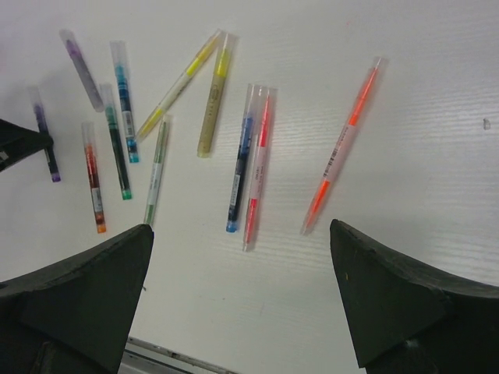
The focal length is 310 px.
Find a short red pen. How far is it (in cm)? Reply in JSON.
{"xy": [94, 175], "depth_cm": 38.7}
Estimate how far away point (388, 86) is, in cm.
22.9
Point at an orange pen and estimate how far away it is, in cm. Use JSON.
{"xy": [343, 149], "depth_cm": 24.5}
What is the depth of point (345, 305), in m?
0.13
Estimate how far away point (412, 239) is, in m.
0.23
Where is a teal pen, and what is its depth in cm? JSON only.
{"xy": [125, 102], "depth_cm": 35.0}
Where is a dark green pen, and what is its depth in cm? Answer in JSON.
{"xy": [118, 152], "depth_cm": 36.1}
